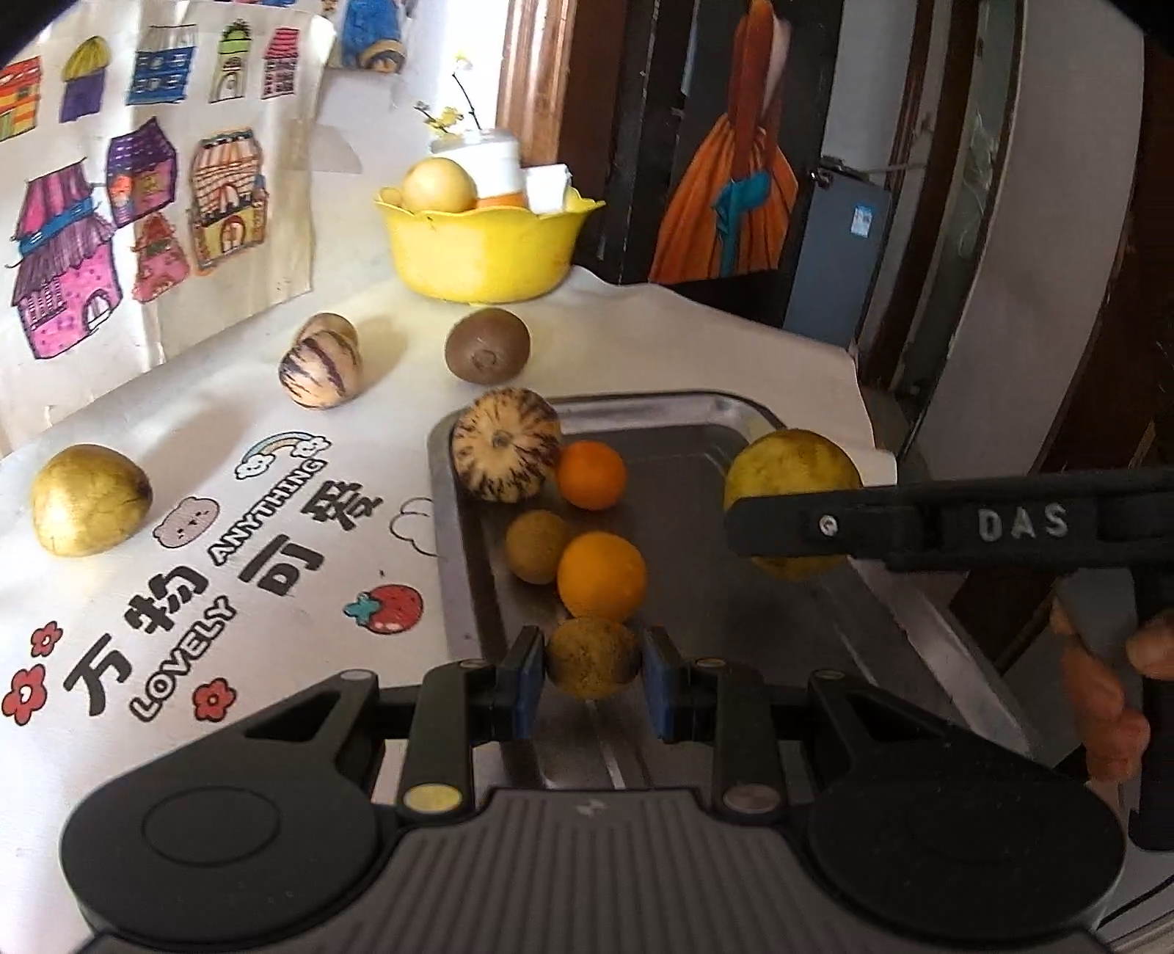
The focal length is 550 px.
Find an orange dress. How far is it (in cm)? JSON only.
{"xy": [727, 216], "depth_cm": 92.7}
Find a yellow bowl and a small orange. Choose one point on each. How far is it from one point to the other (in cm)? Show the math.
Yellow bowl: at (499, 253), depth: about 40.4 cm
Small orange: at (593, 475), depth: about 24.2 cm
Gap across the image: about 20.7 cm
Depth gap = 40.4 - 24.2 = 16.2 cm
Straight-line distance = sqrt(gap across the image^2 + depth gap^2) = sqrt(20.7^2 + 16.2^2) = 26.3 cm
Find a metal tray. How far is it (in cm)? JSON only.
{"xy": [715, 601], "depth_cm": 21.8}
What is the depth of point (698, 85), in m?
0.667
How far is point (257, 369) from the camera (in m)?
0.335
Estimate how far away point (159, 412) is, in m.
0.279
